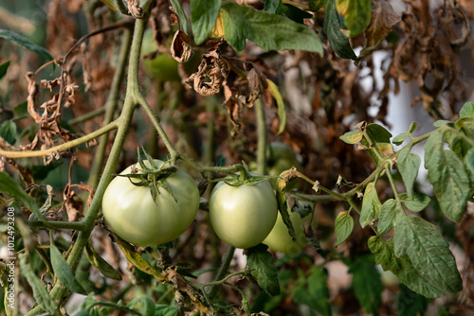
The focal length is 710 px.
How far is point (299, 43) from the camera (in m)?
0.459
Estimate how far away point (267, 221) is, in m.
0.537
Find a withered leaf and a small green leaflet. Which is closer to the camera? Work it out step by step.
Withered leaf: pixel (181, 47), depth: about 54.0 cm
Small green leaflet: pixel (427, 253), depth: about 47.2 cm
Compare the depths: 47.2 < 54.0
Closer to the camera: small green leaflet
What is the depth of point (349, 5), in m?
0.451
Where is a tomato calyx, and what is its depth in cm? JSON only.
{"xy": [151, 175], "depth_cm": 50.4}
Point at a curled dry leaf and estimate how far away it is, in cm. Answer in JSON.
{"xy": [209, 75], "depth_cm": 55.6}
